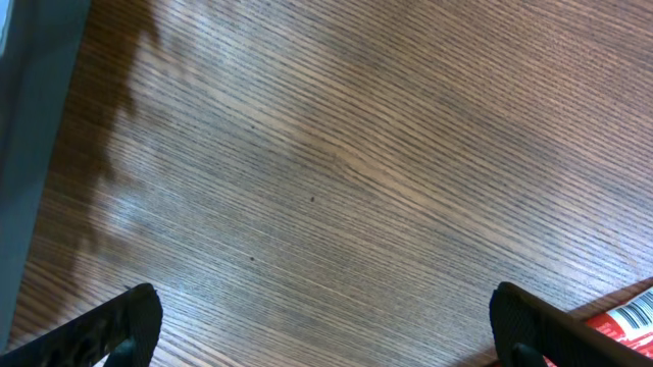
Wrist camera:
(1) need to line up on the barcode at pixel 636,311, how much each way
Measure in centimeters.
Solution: Right by 14.8 centimetres; down by 5.2 centimetres.
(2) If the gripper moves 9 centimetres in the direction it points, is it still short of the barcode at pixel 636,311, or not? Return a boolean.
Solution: False
